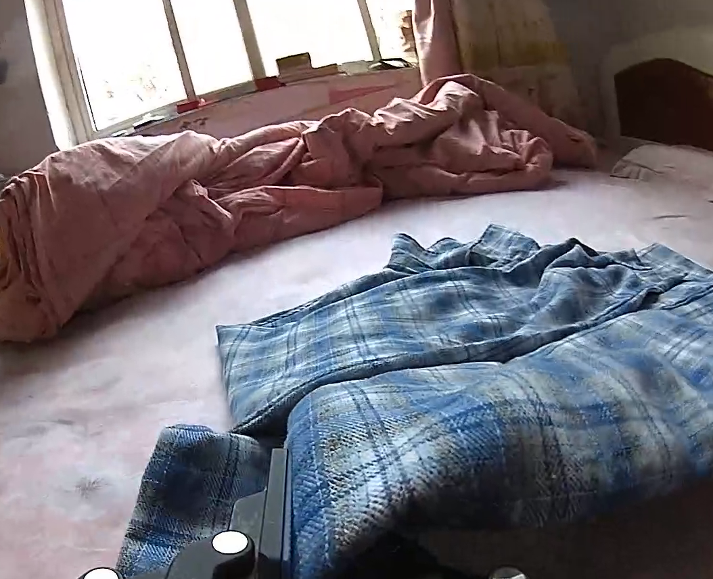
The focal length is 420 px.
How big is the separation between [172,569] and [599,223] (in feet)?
2.429

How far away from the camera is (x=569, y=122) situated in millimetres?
1294

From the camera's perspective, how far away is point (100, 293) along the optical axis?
0.553m

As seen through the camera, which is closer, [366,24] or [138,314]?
[138,314]

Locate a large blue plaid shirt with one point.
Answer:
(534, 376)

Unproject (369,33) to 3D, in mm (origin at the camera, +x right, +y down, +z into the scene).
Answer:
(89, -1007, 1410)

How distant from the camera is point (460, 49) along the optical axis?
1.221m

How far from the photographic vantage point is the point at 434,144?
2.948 feet

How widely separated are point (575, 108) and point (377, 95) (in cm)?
72.6

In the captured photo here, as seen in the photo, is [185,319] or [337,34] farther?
[337,34]

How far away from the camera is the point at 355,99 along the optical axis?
1.354 metres

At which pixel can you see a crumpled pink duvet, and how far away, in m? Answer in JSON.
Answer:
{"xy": [283, 187], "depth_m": 0.818}

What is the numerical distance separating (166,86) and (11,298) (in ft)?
4.031

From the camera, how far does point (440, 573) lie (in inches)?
2.57

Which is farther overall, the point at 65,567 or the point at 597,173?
the point at 597,173

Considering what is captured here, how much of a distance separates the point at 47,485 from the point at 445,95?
111.6 cm

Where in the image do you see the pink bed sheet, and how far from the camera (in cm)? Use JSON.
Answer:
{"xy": [40, 444], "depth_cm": 26.8}

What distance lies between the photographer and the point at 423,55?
1.254 m

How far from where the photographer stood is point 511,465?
0.083 meters

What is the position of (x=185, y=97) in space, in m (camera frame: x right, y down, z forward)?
(-0.620, -0.768, 1.394)
